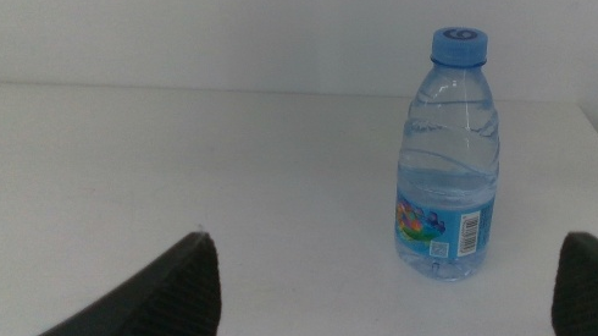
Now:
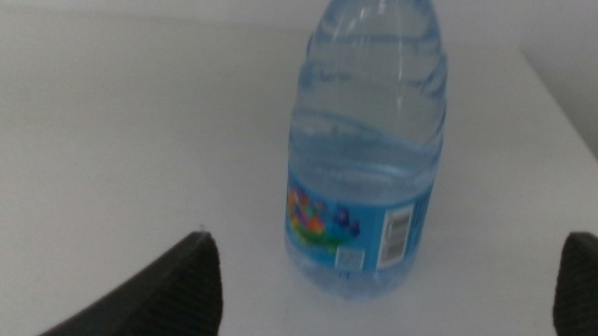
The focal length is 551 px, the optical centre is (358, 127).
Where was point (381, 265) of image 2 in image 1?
[460, 254]
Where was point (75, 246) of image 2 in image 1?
[255, 245]
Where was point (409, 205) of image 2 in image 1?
[477, 211]
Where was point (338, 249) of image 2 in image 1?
[431, 242]
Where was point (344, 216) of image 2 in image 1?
[434, 218]
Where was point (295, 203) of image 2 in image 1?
[402, 211]
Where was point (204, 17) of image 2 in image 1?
[319, 89]
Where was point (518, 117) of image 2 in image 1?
[571, 159]
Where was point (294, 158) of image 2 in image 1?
[400, 181]
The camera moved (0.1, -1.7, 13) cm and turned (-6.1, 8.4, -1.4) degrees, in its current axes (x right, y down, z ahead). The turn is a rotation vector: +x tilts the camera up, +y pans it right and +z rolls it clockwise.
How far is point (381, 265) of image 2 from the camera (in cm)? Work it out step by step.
Match in image 1: (460, 254)
Lens distortion: small
Without the rotation = (460, 254) rotated by (6.1, -8.4, 1.4) degrees = (375, 193)
Disparity in y = 193 - 265 = -72 px
Pixels from centre = 193 - 127 = 66 px
Depth = (focal length · move down - pixels from centre · move ahead) / disparity = (551 · (-1.7) - 66 · 13) / (-72) = (-936.7 - 858) / (-72) = -1794.7 / (-72) = 24.9 cm
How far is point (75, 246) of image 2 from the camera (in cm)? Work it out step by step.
Match in image 1: (255, 245)
Lens distortion: small
Without the rotation = (255, 245) rotated by (6.1, -8.4, 1.4) degrees = (169, 185)
Disparity in x = 169 - 75 = 94 px
Pixels from centre = 169 - 358 = -189 px
Depth = (focal length · move right - pixels from centre · move ahead) / disparity = (551 · 0.1 - (-189) · 13) / 94 = (55.1 - (-2457)) / 94 = 2512.1 / 94 = 26.7 cm
